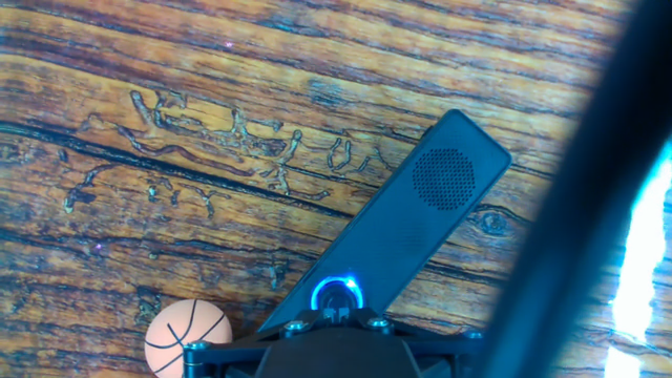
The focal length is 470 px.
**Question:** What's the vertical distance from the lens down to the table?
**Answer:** The camera is at 38.2 centimeters.

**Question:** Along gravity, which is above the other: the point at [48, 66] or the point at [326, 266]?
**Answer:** The point at [326, 266] is higher.

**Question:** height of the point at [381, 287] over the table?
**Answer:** It's 5.4 centimeters up.

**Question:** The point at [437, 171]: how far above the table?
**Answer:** It's 5.6 centimeters up.

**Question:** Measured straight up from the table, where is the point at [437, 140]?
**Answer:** It's 5.5 centimeters up.

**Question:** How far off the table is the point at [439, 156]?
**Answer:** Its height is 5.5 centimeters.

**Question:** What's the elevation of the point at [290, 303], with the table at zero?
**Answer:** It's 5.1 centimeters up.

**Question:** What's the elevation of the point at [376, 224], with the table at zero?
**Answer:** It's 5.3 centimeters up.

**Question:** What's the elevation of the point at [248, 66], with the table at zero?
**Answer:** It's 0.0 centimeters up.

